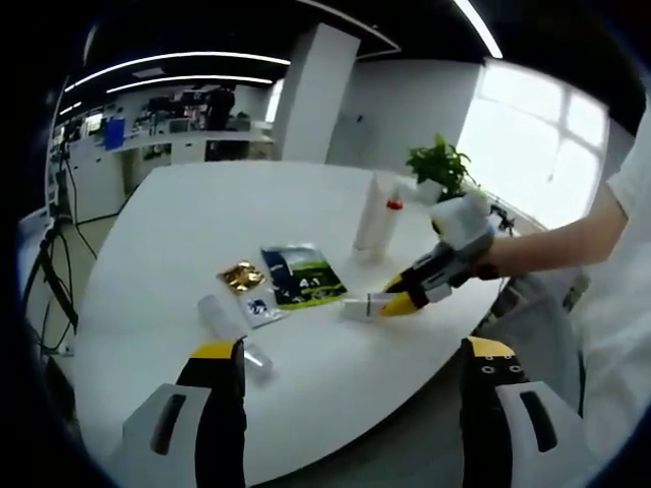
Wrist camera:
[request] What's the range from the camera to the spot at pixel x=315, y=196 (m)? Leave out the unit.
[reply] 0.706
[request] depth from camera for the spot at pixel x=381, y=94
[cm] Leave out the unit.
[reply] 259.0
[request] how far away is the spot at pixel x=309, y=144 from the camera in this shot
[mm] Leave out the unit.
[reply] 2683
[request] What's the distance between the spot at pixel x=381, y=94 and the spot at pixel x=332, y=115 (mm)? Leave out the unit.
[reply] 874
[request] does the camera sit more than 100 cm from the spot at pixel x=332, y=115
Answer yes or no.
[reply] Yes
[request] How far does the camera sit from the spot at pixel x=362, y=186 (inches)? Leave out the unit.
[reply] 39.4
